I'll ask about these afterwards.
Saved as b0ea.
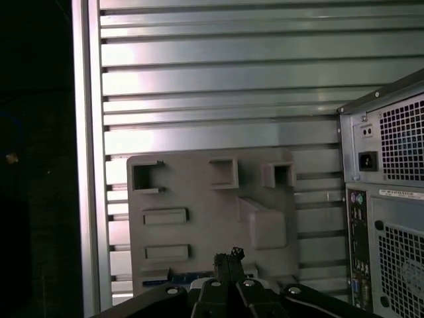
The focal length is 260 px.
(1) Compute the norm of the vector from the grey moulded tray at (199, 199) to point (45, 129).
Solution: 43.0 in
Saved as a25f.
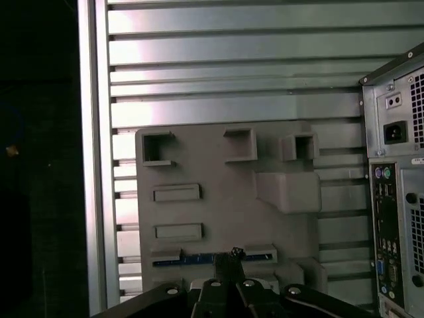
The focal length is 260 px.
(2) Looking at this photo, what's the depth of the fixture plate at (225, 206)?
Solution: 12.5 in
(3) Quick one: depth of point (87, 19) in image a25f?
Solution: 12.9 in
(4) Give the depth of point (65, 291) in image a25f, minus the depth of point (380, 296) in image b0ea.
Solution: 31.8 in
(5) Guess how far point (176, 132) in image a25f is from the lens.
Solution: 12.6 in
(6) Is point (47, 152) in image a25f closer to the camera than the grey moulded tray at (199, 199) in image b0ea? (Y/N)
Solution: N
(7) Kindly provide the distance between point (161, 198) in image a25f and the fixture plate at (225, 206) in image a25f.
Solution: 3.0 in
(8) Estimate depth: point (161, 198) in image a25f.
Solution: 12.1 in
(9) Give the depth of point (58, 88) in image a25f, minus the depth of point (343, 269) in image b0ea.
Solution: 30.5 in
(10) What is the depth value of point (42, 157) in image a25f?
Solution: 44.1 in
